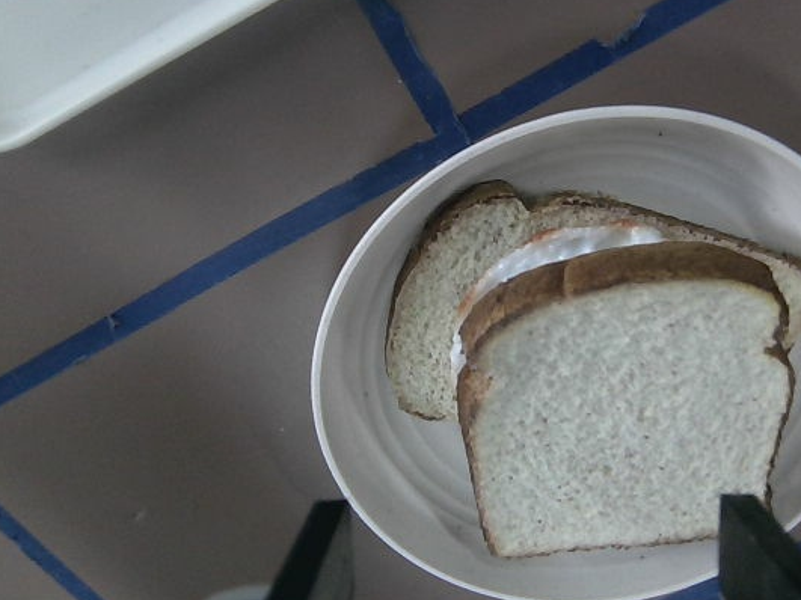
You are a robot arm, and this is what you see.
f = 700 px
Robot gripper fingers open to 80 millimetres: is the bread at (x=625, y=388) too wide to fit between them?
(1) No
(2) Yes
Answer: (2)
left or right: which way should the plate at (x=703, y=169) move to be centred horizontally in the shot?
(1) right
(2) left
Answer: (2)
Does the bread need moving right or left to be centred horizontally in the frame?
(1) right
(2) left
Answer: (2)
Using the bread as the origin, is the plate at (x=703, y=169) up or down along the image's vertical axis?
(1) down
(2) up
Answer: (2)
